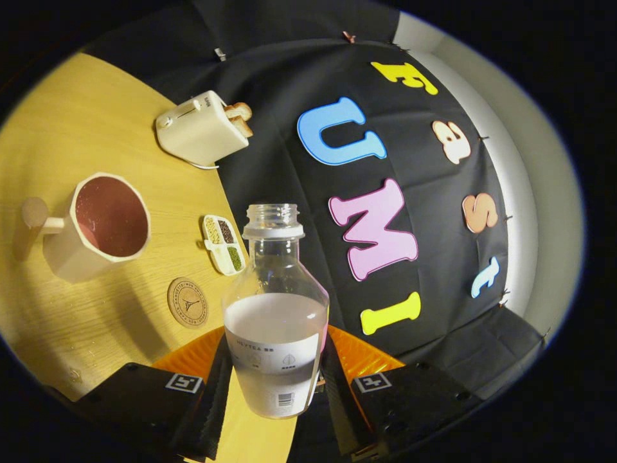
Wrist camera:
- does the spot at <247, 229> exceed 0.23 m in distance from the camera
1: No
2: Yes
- 1
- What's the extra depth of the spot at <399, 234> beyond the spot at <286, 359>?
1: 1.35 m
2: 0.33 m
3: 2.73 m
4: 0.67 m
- 4
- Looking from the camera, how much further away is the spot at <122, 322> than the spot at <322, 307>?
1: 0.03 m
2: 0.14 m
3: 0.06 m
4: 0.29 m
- 1
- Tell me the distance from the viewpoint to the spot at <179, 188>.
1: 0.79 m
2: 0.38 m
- 2
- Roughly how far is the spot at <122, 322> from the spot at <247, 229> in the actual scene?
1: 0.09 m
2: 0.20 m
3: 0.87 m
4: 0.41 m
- 2
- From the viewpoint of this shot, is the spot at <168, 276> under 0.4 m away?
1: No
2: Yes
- 2
